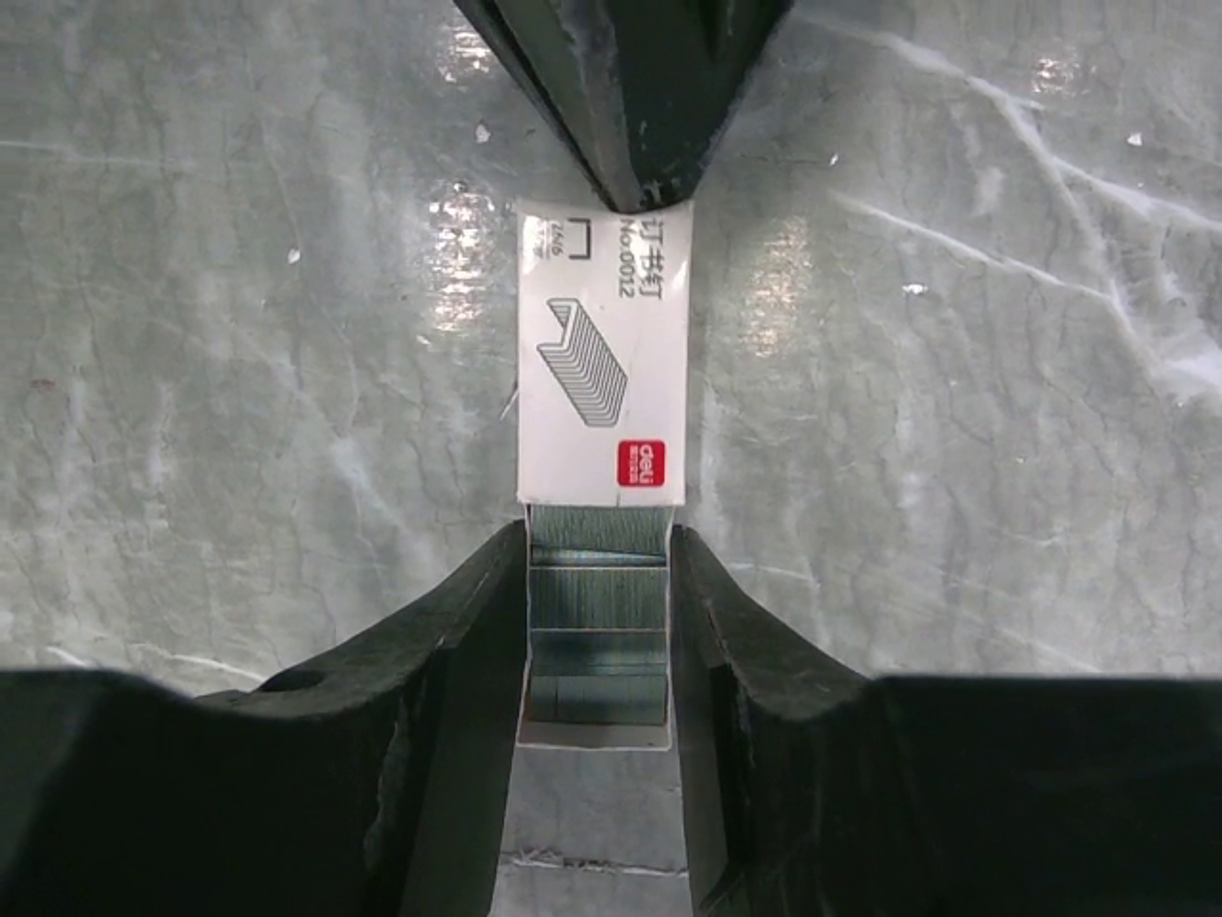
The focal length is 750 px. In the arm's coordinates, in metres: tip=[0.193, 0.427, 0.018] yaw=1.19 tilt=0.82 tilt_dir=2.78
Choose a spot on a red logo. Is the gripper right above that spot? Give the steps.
Red logo: at (642, 457)
Where the gripper would land: (597, 547)
Error right in the picture ≈ 0.009 m
Error up in the picture ≈ 0.018 m
Picture right, in the arm's axes = (cos(yaw), sin(yaw)) = (cos(1.19), sin(1.19)) = (0.372, 0.928)
Picture up, in the arm's axes = (-sin(yaw), cos(yaw)) = (-0.928, 0.372)
Move = error right · picture right + error up · picture up = 0.009 · (0.372, 0.928) + 0.018 · (-0.928, 0.372) = (-0.013, 0.015) m
Goal = tip + move = (0.193, 0.427) + (-0.013, 0.015) = (0.180, 0.442) m
Distance to move = √((-0.013)² + 0.015²) = 0.01985 m
Lined up (within 0.02 m)? 0.01985 < 0.02, so yes
